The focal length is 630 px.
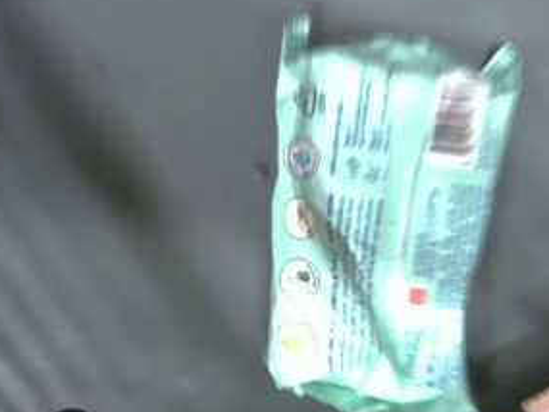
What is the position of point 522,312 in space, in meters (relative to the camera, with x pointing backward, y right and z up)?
(-0.220, 0.092, -0.040)

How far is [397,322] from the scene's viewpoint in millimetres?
203

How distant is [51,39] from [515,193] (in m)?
0.166

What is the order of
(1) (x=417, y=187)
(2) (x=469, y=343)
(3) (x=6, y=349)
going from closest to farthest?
1. (1) (x=417, y=187)
2. (2) (x=469, y=343)
3. (3) (x=6, y=349)

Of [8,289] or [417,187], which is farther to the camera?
[8,289]

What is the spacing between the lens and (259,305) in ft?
0.767

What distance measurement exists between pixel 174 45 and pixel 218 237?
0.067 metres

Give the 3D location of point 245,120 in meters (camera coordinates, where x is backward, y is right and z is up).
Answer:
(-0.224, -0.009, 0.029)

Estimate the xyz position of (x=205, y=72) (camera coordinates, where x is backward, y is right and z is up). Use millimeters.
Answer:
(-223, -22, 45)

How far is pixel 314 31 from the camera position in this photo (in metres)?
0.216

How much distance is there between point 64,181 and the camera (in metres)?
0.234

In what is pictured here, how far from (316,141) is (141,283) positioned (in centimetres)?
8.5

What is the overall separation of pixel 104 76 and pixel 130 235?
0.055 metres

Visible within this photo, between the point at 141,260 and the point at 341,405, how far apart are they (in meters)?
0.088

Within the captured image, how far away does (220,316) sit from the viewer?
0.775 ft

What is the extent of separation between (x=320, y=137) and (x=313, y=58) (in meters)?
0.026

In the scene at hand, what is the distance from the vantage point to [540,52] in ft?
0.681

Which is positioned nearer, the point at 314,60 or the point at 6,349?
the point at 314,60

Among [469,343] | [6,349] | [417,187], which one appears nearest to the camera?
[417,187]

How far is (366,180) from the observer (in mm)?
199

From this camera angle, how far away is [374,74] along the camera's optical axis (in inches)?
7.67

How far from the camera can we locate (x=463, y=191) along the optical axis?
7.68 inches
